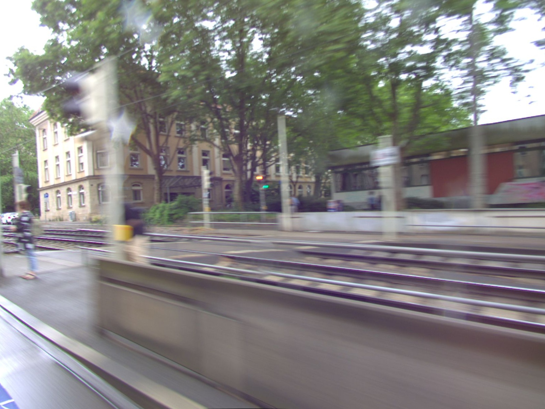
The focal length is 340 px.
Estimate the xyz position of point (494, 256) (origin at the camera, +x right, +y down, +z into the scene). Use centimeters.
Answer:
(541, 124, 874)

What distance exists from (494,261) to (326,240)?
6.42m

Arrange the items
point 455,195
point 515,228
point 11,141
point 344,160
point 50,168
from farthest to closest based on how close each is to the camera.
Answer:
point 11,141 > point 50,168 > point 344,160 > point 455,195 > point 515,228

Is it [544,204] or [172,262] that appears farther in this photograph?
[544,204]

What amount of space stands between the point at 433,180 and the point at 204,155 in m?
29.3

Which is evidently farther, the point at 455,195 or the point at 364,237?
the point at 455,195

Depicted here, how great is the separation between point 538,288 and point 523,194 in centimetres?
1642

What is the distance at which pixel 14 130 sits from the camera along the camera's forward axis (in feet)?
187

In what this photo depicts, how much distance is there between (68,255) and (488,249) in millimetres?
15489

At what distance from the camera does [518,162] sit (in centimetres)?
2182

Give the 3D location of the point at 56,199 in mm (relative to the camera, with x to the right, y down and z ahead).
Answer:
(-27517, -610, 41385)

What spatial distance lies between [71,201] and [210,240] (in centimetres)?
3127

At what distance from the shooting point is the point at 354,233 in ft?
43.7

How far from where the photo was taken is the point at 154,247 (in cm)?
1578

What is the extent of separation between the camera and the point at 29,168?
5658cm

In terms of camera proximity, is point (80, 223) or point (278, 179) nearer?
point (80, 223)

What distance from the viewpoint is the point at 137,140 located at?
3376 centimetres

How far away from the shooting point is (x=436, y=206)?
21.6m

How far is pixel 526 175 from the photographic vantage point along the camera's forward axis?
23001 millimetres

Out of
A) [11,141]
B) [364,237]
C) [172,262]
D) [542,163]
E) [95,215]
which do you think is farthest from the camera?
[11,141]

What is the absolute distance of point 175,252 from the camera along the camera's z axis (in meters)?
5.88

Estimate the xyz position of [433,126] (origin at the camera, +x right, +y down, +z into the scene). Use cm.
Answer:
(938, -442, 2064)

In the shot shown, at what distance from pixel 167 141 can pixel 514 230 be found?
37226mm
